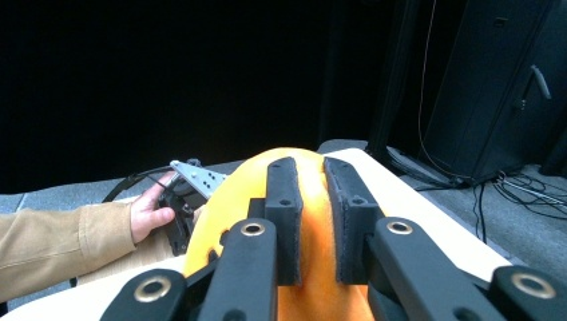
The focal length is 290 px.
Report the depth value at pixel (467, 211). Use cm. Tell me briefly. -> The range from the camera to pixel (467, 211) is 150.9 centimetres.
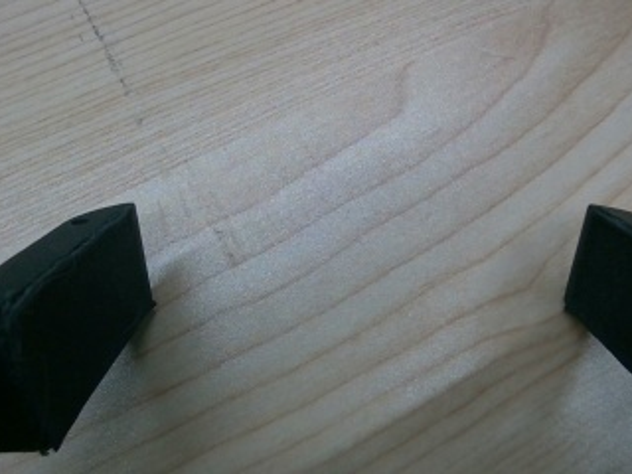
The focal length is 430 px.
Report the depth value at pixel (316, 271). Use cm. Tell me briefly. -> The range from the camera to pixel (316, 271) is 10.2 centimetres.
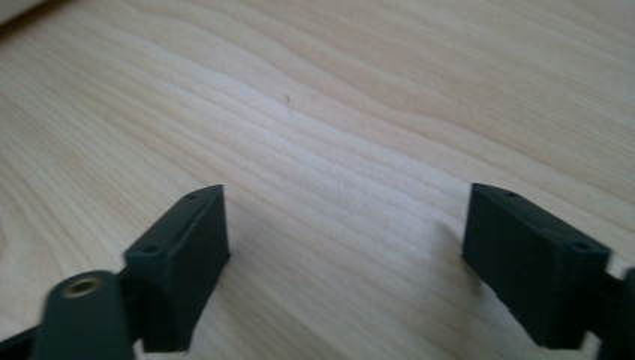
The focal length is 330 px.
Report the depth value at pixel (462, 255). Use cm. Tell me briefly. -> The range from the camera to pixel (462, 255) is 10.5 centimetres.
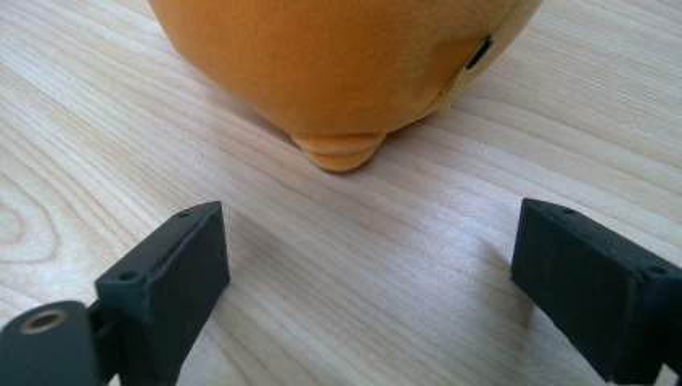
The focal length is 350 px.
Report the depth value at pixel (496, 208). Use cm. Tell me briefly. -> The range from the camera to pixel (496, 208) is 11.3 centimetres.
